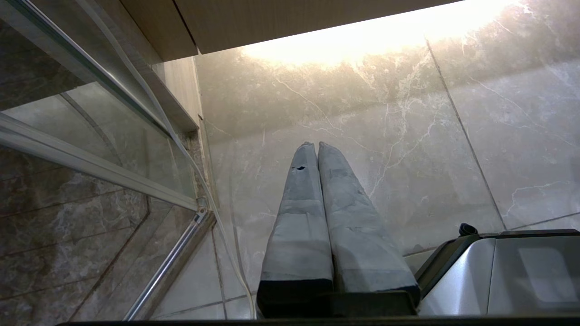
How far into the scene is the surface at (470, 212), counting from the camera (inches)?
The surface at (470, 212) sits about 23.8 inches away.

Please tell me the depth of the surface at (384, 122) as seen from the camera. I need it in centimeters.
Roughly 66.1 centimeters from the viewpoint.

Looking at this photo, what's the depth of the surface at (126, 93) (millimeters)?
I'd estimate 388 millimeters.

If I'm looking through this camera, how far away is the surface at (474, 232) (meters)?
I'd say 0.408 meters.

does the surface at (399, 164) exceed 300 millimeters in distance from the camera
Yes

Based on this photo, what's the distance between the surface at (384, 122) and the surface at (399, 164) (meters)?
approx 0.100 meters

